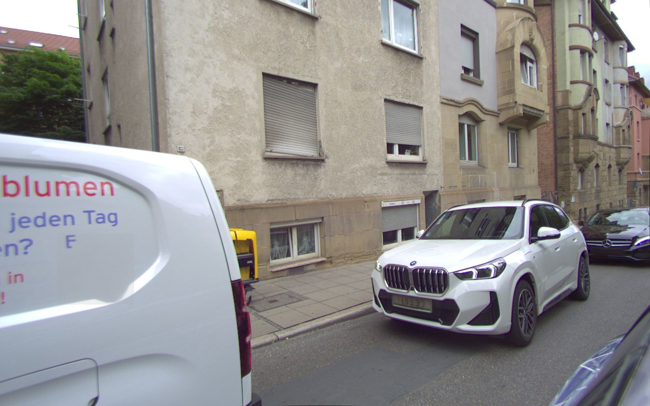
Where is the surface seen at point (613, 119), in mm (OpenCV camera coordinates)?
(23708, -6212, 27164)

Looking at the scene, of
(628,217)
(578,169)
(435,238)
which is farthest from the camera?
(578,169)

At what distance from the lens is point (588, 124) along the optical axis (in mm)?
20321

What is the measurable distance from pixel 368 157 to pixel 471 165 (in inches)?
218

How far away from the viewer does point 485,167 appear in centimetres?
1304

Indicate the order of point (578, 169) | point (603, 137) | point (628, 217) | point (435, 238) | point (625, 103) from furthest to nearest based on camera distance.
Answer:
point (625, 103) → point (603, 137) → point (578, 169) → point (628, 217) → point (435, 238)

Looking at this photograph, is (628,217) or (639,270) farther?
(628,217)

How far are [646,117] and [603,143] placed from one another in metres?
19.8

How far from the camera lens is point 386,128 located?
944cm

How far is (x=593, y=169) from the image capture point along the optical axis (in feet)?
74.5

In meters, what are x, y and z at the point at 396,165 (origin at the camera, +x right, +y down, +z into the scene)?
(2.15, -0.92, 9.54)

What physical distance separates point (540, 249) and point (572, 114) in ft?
67.2

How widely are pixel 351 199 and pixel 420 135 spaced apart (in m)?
3.75

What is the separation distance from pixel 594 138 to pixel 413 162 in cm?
1786

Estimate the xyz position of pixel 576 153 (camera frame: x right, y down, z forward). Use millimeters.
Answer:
(15290, -2632, 20105)

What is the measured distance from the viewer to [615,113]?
27315 millimetres

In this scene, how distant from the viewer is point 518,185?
49.0 ft

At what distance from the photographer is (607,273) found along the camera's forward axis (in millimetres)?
7275

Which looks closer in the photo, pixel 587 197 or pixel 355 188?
pixel 355 188

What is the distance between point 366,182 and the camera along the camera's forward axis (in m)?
8.82

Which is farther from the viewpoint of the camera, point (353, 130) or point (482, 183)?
point (482, 183)

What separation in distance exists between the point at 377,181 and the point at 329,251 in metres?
2.45

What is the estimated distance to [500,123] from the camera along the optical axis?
1395cm
